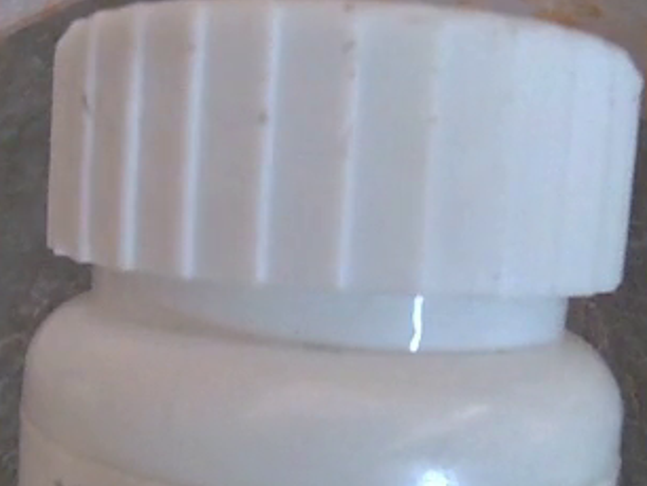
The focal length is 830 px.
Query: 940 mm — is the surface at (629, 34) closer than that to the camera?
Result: Yep
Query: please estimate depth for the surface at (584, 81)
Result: The depth is 62 mm.
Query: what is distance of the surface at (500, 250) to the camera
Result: About 58 mm from the camera.
